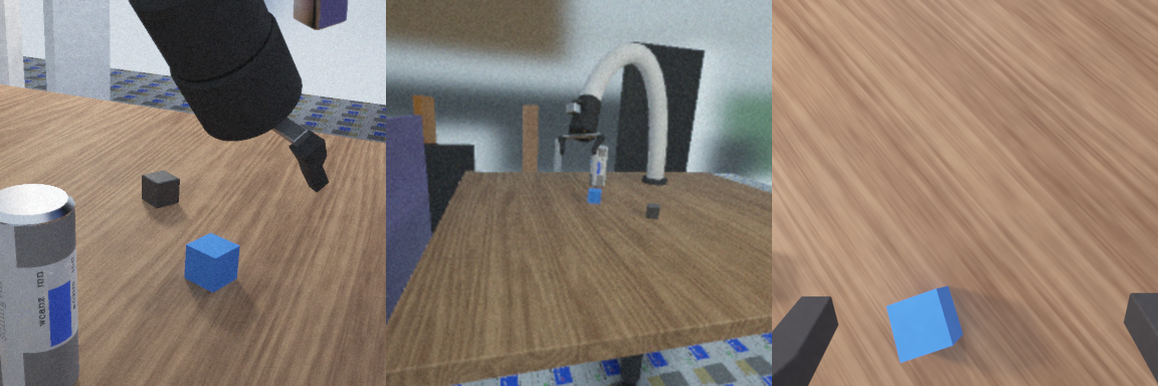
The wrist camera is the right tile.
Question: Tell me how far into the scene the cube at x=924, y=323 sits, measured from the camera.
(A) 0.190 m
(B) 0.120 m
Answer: (A) 0.190 m

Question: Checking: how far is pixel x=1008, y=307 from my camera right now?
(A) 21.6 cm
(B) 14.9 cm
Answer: (A) 21.6 cm

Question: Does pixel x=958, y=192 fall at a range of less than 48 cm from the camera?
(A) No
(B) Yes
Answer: (B) Yes

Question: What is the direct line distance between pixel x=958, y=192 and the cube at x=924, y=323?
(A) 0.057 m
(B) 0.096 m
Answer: (B) 0.096 m

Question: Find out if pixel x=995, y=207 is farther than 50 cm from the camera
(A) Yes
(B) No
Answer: (B) No

